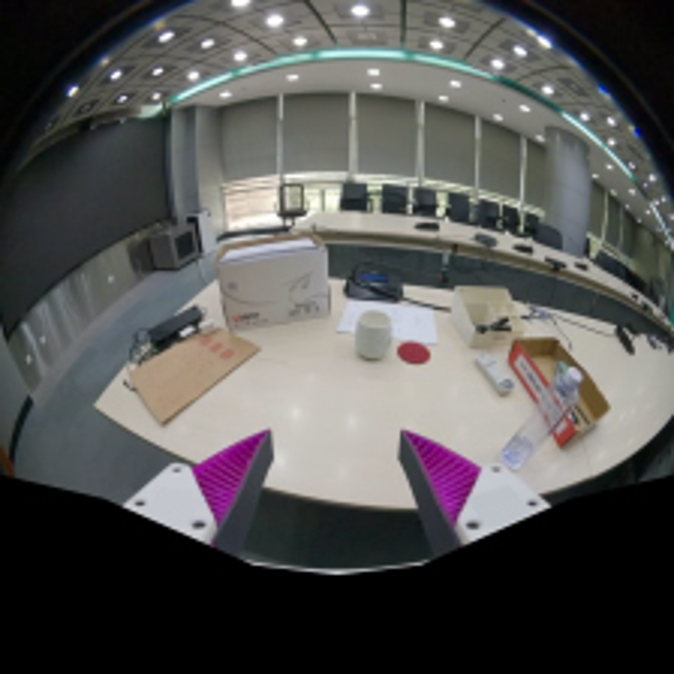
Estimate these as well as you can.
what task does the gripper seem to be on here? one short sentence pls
It looks like a tabletop pick-and-place job, possibly moving the cup onto the red disc, though nothing is gripped yet.
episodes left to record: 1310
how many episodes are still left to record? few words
1310 episodes
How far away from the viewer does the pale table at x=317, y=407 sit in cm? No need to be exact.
54 cm
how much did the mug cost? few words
Can't tell from a photo.
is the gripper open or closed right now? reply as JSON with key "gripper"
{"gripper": "open"}
